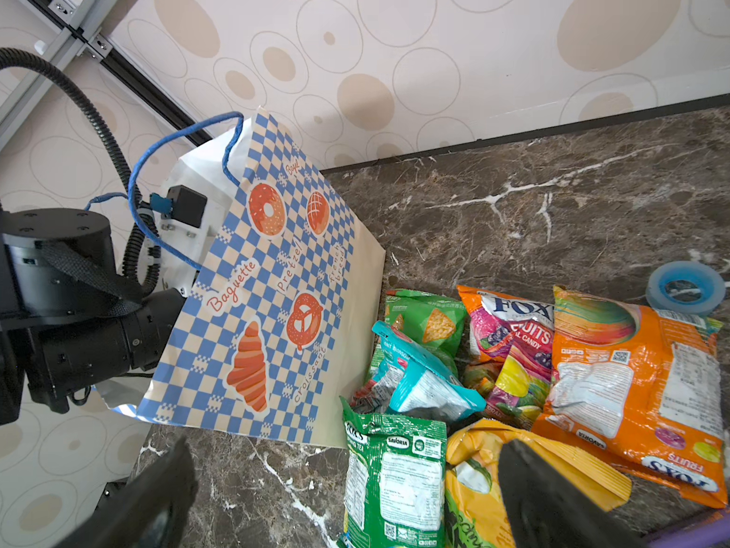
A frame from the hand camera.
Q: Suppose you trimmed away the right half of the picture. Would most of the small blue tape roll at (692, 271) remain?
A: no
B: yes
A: A
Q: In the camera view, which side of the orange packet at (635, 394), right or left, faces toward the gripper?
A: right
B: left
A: B
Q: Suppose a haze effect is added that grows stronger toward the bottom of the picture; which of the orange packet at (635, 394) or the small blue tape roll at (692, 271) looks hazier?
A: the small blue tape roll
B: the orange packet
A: B
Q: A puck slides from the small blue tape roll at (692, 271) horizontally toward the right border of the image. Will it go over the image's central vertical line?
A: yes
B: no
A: B
